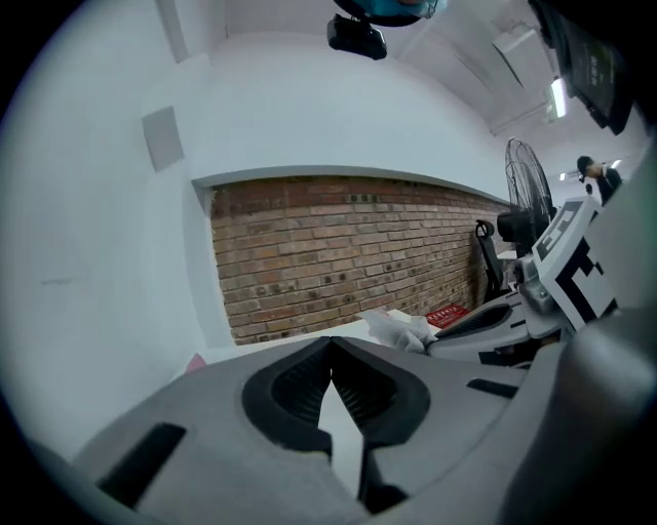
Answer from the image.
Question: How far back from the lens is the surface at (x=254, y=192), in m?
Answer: 0.668 meters

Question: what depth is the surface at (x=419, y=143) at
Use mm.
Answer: 788 millimeters

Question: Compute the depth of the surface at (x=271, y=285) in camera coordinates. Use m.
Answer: 0.687 meters

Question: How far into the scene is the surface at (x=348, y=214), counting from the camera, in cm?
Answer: 79.9 centimeters

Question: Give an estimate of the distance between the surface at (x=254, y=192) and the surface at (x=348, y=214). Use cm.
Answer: 49.1 centimeters

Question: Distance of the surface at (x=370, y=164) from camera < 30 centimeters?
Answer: No

